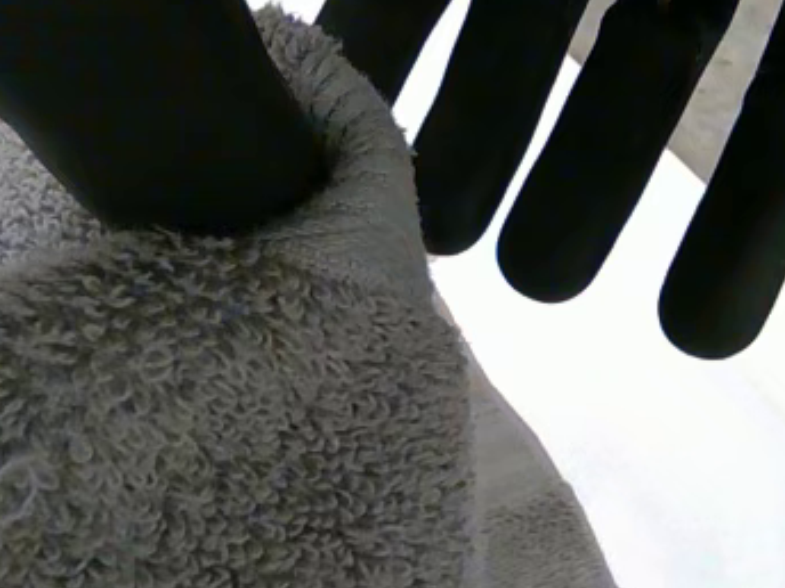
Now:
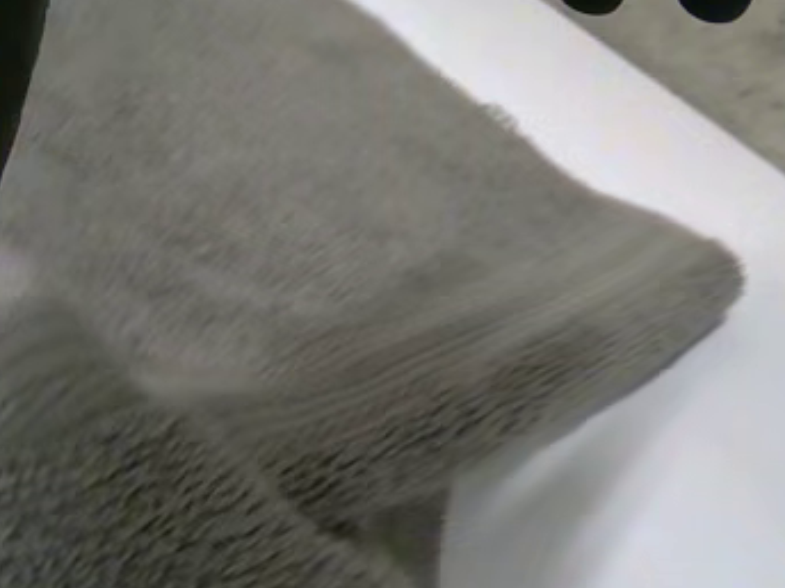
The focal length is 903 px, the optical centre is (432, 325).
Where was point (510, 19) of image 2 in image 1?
hidden
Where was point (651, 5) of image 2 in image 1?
hidden
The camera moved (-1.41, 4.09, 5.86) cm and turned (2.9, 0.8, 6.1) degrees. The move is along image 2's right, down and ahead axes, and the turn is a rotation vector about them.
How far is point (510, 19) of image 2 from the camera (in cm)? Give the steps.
Match in image 1: hidden, so can't triangulate
Estimated depth ≈ 57.5 cm
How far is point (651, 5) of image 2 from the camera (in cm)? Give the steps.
Match in image 1: hidden, so can't triangulate
Estimated depth ≈ 59.8 cm
